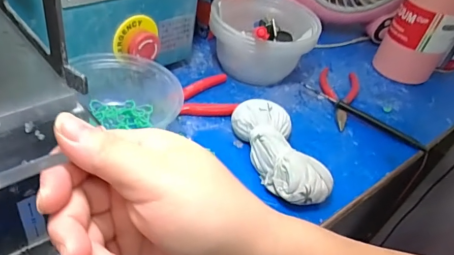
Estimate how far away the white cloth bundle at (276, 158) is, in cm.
37.8
